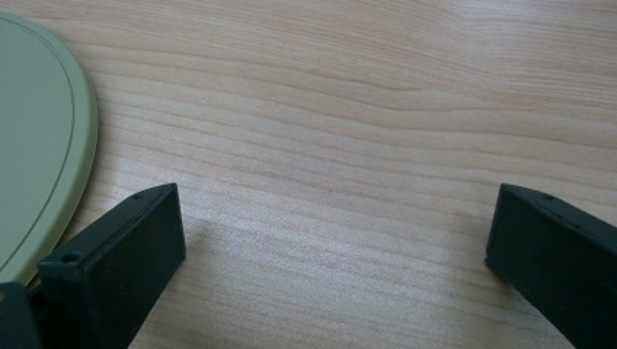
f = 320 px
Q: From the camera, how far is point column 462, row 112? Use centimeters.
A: 11.8 cm.
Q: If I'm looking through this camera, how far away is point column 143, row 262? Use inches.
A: 2.5 in.
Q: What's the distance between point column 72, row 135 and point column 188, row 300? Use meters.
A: 0.067 m.
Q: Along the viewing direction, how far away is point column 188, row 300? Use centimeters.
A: 8.8 cm.
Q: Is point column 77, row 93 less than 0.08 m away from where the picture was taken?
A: Nope.
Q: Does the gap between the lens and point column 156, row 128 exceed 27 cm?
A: Nope.
